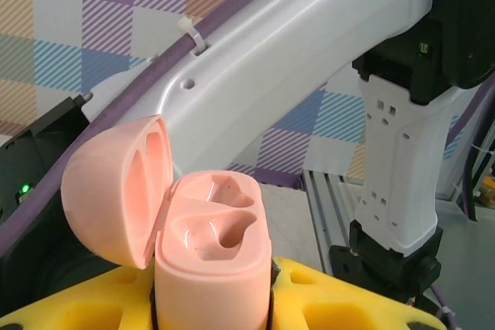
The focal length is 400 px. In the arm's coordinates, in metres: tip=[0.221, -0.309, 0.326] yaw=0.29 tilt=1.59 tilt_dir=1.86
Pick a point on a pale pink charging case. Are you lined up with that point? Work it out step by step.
Pale pink charging case: pixel (208, 293)
Where the gripper would land, going straight down: (213, 282)
Gap right in the image: about -0.004 m
Gap up in the image: about -0.025 m
Image right, in the arm's axes = (cos(yaw), sin(yaw)) = (cos(0.29), sin(0.29)) = (0.958, 0.286)
Image up, in the arm's axes = (-sin(yaw), cos(yaw)) = (-0.286, 0.958)
Move = gap right * image right + gap up * image up = -0.004 * (0.958, 0.286) + (-0.025) * (-0.286, 0.958) = (0.003, -0.025) m
New position = tip + move = (0.221, -0.309) + (0.003, -0.025) = (0.224, -0.334) m
Distance to move = sqrt(0.003^2 + (-0.025)^2) = 0.025 m
Lined up (within 0.02 m)? 0.025 >= 0.02, so no
